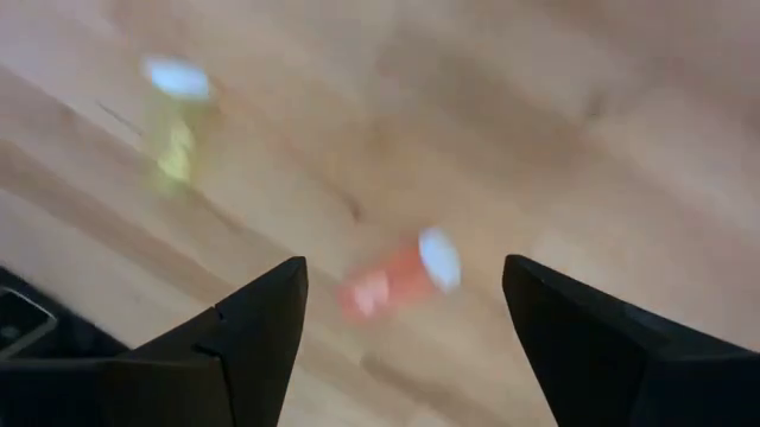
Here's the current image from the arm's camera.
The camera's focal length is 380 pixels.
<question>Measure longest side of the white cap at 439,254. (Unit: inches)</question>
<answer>about 1.4 in</answer>
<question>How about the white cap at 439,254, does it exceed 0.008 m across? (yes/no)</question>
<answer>yes</answer>
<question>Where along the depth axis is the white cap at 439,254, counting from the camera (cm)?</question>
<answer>about 20.1 cm</answer>
